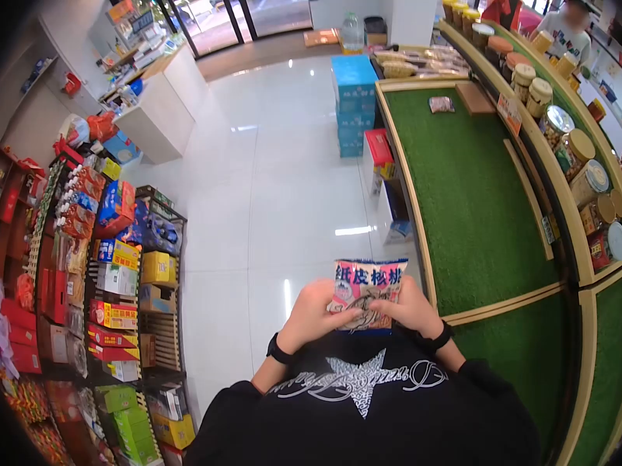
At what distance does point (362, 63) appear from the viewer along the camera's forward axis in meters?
1.141

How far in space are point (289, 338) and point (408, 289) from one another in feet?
0.598

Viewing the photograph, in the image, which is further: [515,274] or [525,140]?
[515,274]

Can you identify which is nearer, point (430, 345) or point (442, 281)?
point (430, 345)

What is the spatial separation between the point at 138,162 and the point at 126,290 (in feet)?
6.049

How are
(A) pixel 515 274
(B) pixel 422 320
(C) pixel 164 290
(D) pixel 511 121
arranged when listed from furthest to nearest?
(C) pixel 164 290 > (A) pixel 515 274 > (D) pixel 511 121 > (B) pixel 422 320

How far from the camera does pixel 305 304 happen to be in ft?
1.073

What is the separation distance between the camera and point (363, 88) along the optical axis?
3.664ft

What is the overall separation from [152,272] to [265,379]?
4.457 feet

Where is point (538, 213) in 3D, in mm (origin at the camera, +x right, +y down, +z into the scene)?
(943, -75, 652)

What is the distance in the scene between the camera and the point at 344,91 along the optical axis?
1.147 m

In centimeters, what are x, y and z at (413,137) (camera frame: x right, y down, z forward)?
(45.6, -43.0, 93.6)

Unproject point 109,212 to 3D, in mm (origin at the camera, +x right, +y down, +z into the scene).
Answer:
(-1171, -106, 1006)

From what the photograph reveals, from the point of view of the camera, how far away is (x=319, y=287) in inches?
12.87

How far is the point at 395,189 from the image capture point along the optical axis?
1150mm

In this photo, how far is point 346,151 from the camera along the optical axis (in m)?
1.606

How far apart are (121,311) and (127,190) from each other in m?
0.706

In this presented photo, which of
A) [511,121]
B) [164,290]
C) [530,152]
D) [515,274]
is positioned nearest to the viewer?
[530,152]

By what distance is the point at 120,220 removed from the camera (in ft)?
3.459

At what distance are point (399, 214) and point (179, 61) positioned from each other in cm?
246.4

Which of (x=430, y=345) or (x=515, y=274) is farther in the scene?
(x=515, y=274)

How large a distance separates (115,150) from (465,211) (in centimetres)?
327.4

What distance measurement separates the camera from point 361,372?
26.3 cm
